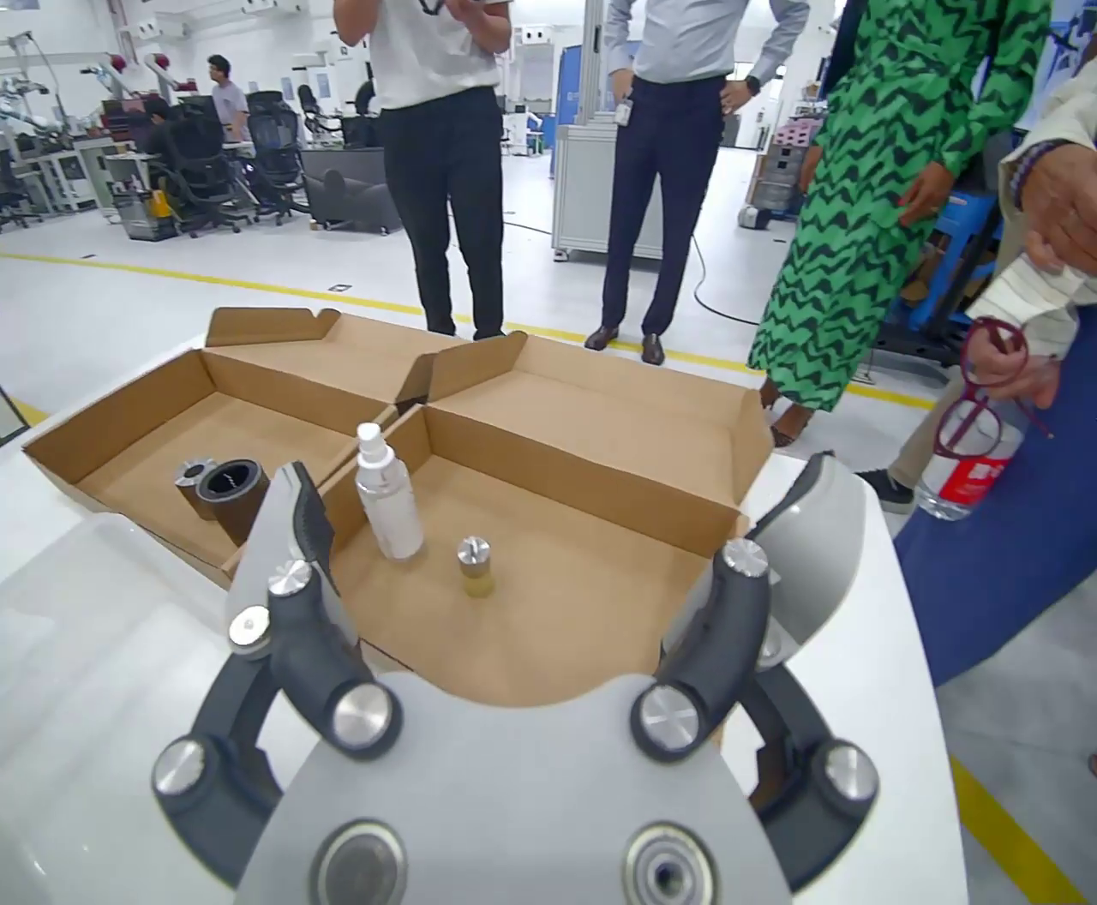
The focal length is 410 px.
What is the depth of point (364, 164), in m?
2.872
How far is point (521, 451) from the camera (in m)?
0.407
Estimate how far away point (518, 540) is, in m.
0.385
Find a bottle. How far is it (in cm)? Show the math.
Location: (392, 504)
Opposite edges: (360, 498), (410, 484)
Apparent span = √((410 − 360)² + (498 − 484)²) = 52 px
Actual span ≈ 3.8 cm
Distance = focal length × actual span / apparent span = 410 × 3.8 / 52 = 30.0 cm
